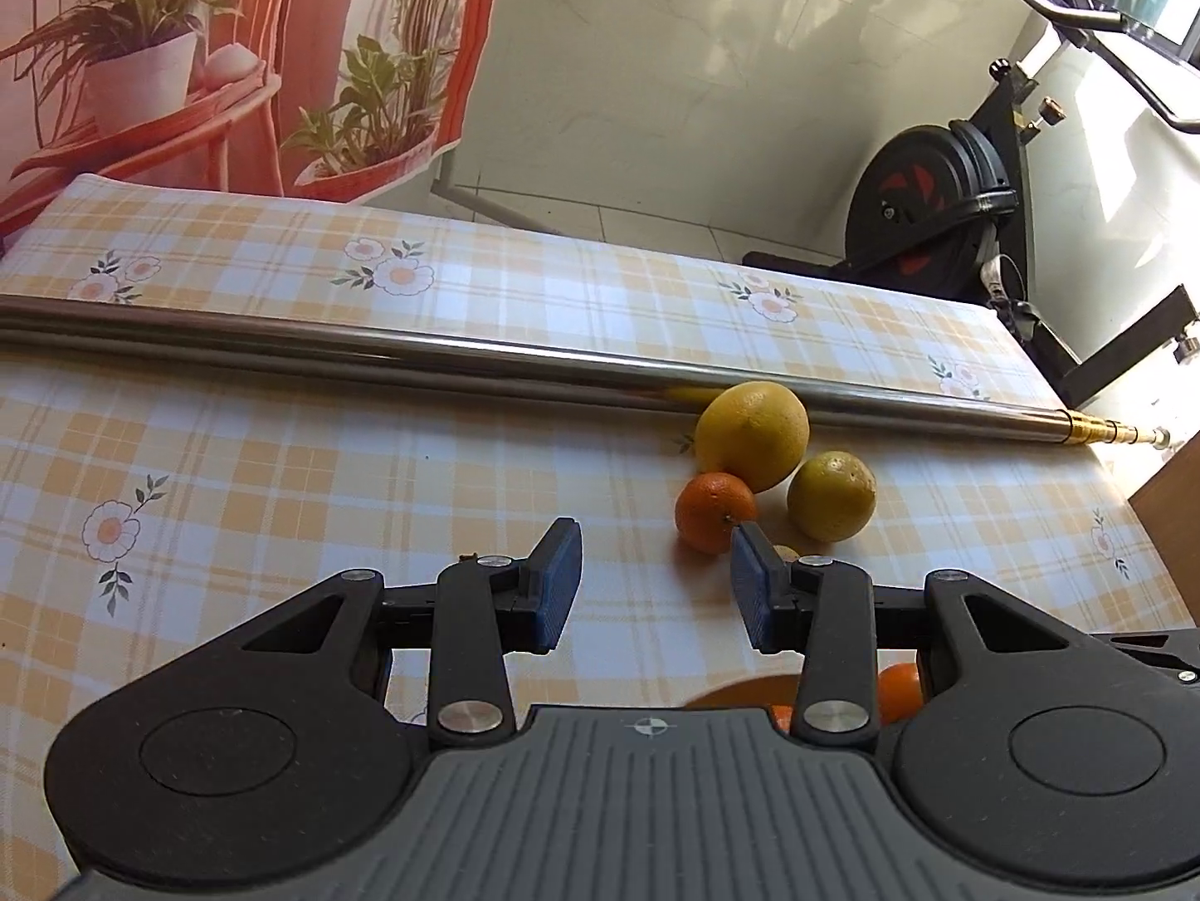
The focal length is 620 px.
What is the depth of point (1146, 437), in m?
0.52
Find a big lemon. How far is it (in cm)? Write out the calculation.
Location: (753, 430)
Opposite edges: (703, 411), (803, 453)
Size in pixels = √((803 - 703)² + (453 - 411)²) = 108 px
Actual size ≈ 5.4 cm
Depth = focal length × actual size / size in pixels = 620 × 5.4 / 108 = 31.0 cm
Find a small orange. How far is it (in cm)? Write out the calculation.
Location: (716, 501)
Opposite edges: (685, 542), (739, 479)
Size in pixels = √((739 - 685)² + (542 - 479)²) = 83 px
Actual size ≈ 3.8 cm
Depth = focal length × actual size / size in pixels = 620 × 3.8 / 83 = 28.4 cm
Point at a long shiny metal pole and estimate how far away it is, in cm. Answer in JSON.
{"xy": [265, 345], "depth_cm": 26.0}
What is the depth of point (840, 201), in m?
1.58
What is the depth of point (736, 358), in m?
0.41
